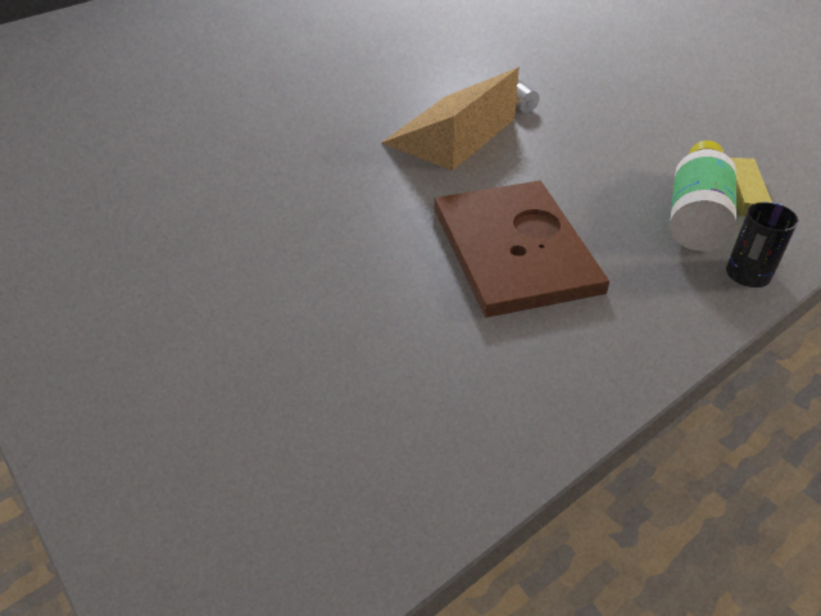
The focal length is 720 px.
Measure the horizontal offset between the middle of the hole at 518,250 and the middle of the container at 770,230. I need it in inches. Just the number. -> 7.5
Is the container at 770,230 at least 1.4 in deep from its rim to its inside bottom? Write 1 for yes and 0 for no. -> 1
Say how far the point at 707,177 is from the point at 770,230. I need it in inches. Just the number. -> 3.3
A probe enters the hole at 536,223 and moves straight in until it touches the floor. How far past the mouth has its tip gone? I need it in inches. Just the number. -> 0.2
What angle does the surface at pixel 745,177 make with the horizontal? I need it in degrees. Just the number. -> 0
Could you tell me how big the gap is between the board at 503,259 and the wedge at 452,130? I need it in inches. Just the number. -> 2.2
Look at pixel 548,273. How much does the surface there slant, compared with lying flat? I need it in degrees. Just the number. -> 0
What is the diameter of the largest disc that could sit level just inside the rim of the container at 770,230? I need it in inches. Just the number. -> 1.4
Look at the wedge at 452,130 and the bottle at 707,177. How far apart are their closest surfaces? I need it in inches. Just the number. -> 7.3
